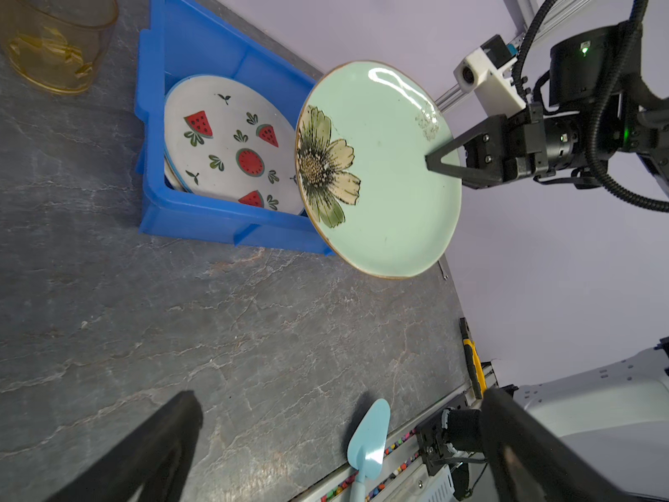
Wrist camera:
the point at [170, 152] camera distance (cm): 30.0
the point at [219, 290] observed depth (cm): 32.6
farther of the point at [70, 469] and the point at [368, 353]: point at [368, 353]
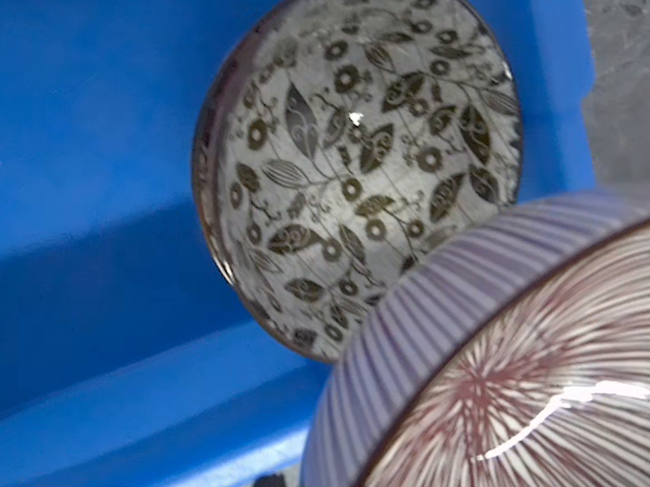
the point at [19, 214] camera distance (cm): 23.2
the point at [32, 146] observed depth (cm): 22.9
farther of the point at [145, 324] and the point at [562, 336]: point at [145, 324]
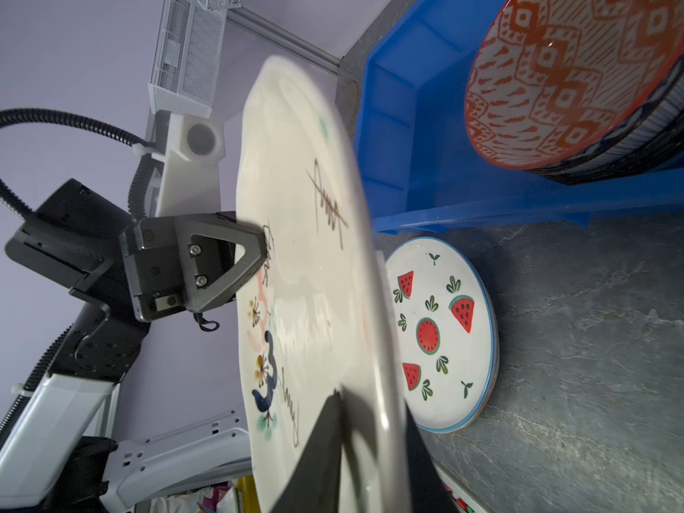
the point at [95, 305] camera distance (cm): 27.5
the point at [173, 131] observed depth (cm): 21.9
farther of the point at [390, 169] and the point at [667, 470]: point at [390, 169]
